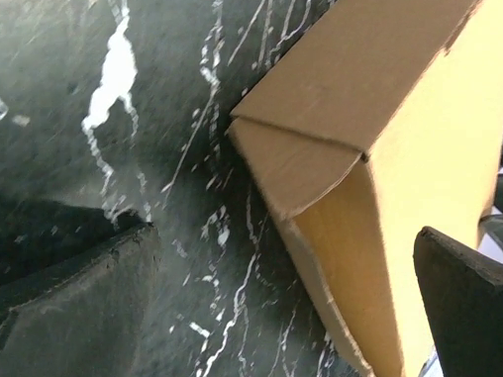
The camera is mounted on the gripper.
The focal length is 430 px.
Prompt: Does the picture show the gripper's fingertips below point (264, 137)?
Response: yes

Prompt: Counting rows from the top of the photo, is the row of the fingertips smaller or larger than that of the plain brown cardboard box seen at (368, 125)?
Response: larger

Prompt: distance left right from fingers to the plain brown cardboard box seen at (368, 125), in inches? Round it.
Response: right: 1

